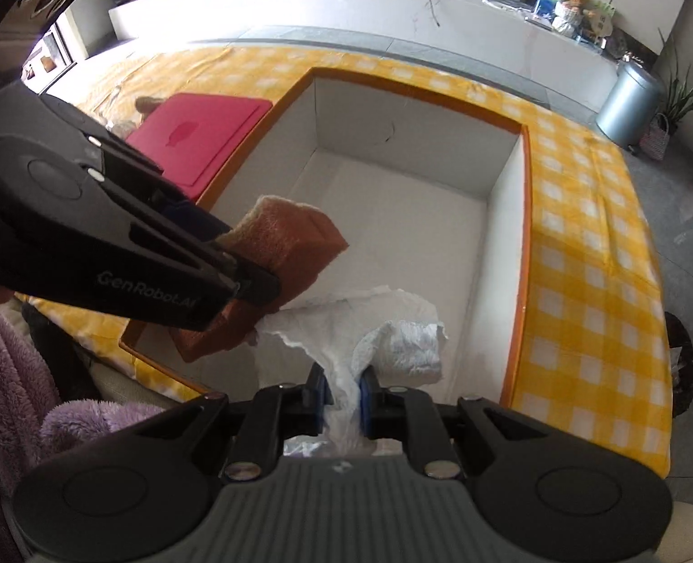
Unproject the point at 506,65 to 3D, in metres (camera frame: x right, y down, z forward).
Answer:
(0.756, -1.030, 1.236)

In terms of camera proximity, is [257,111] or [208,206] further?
[257,111]

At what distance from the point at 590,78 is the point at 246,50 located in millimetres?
1553

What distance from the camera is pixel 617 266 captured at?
312mm

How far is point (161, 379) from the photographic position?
252 millimetres

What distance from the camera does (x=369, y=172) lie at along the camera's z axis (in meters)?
0.352

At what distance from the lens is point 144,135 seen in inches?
8.81

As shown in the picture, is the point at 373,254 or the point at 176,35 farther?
the point at 176,35

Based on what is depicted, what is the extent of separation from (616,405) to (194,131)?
451 millimetres

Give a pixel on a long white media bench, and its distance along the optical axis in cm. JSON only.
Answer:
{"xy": [394, 14], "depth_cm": 121.0}

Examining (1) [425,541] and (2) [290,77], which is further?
(2) [290,77]

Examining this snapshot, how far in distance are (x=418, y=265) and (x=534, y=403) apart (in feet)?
0.536

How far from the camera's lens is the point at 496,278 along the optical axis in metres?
0.232

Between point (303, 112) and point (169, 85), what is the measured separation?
1.149ft

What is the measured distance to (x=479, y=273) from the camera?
0.293 meters

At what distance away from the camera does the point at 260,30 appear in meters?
1.374

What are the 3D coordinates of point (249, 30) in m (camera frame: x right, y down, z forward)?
(-0.511, -1.345, 1.386)

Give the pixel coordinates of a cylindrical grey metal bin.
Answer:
(629, 100)

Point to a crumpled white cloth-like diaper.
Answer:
(394,331)

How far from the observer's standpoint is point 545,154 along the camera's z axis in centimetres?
39.0
